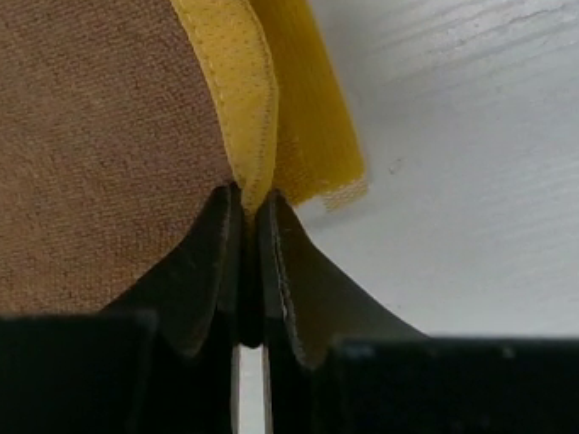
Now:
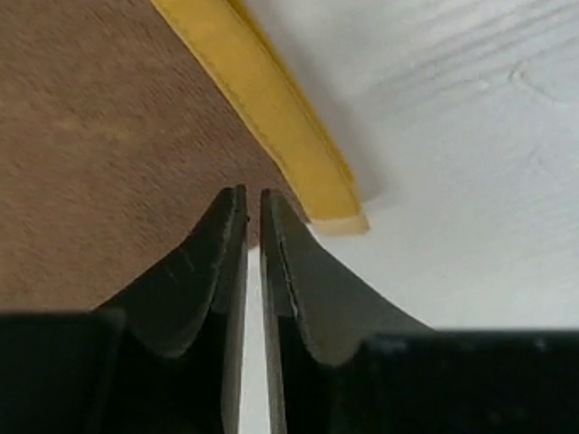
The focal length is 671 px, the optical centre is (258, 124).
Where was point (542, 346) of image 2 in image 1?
on the gripper
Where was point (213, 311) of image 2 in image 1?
on the gripper
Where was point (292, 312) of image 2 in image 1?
on the gripper
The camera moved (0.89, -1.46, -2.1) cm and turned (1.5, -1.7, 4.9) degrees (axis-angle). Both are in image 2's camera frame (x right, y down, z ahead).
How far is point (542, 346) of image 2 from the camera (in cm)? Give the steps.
Same point in image 1: it moves with the camera, so can't triangulate
Depth by eye ≈ 3.3 cm
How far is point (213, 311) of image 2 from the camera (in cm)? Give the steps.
Same point in image 1: it moves with the camera, so can't triangulate
Depth by eye ≈ 8.0 cm
